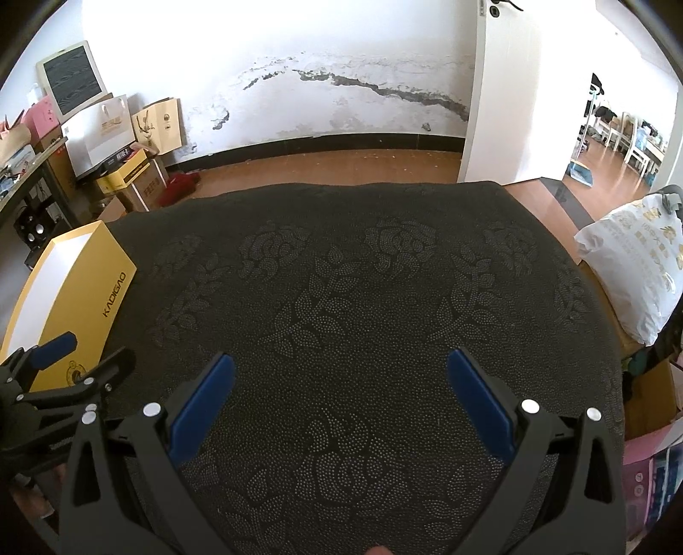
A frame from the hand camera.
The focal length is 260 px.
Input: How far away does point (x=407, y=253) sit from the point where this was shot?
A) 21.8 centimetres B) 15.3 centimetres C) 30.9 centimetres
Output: C) 30.9 centimetres
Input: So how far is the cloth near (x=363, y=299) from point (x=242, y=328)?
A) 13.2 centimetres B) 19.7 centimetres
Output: A) 13.2 centimetres
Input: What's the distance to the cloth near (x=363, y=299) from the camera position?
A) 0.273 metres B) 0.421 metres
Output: A) 0.273 metres
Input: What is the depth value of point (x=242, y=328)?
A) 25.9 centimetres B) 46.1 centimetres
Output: A) 25.9 centimetres
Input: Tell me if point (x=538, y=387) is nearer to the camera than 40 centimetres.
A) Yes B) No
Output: A) Yes
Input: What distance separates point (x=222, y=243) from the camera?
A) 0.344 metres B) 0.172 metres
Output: A) 0.344 metres
